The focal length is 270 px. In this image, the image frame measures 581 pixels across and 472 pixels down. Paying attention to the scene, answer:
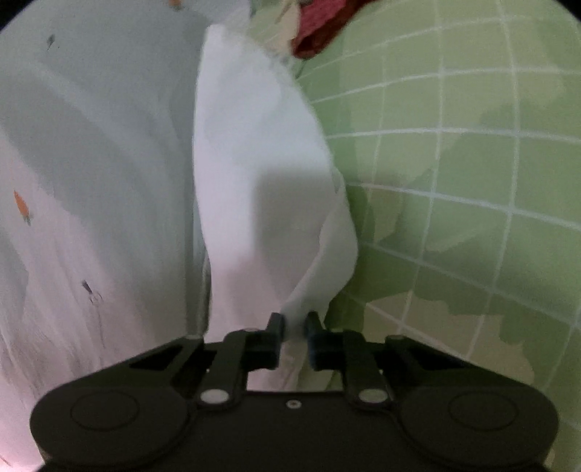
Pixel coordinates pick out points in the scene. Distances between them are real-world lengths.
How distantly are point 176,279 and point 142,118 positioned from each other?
31.3 centimetres

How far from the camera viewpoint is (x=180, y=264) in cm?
48.2

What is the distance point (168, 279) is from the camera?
470mm

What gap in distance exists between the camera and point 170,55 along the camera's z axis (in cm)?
37.6

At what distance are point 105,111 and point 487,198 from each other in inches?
21.82

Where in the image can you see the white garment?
(253, 163)

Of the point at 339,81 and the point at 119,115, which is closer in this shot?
the point at 339,81

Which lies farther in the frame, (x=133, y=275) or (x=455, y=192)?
(x=133, y=275)

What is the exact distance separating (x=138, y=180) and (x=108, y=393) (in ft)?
1.511

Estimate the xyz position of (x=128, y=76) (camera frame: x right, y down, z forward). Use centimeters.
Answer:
(-31.6, -33.1, 35.3)

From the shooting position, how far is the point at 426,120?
0.378ft

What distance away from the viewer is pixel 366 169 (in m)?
0.155

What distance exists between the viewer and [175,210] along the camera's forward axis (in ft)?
1.506

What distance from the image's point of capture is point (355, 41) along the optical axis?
6.03 inches

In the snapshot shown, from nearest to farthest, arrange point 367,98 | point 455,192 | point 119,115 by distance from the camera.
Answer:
point 455,192, point 367,98, point 119,115

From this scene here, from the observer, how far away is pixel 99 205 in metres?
0.370

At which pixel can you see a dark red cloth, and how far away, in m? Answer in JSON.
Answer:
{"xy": [316, 40], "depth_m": 0.193}

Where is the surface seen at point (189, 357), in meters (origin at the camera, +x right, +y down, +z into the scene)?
(-0.032, 0.032, 0.073)
